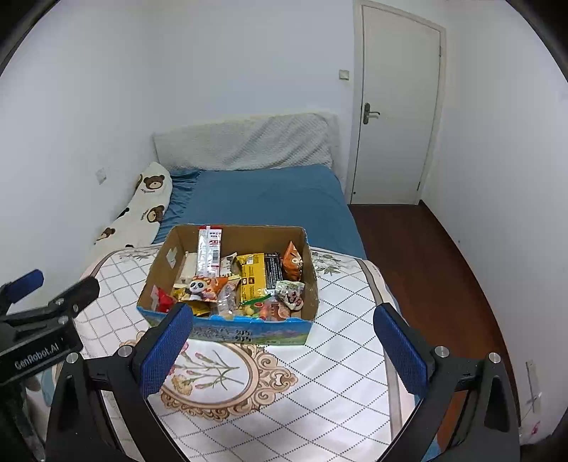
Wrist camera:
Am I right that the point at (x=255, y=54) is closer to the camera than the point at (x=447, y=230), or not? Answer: yes
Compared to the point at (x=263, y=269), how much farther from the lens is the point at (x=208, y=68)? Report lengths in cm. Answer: roughly 74 cm
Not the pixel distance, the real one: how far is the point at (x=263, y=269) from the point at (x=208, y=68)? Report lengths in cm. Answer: roughly 170 cm
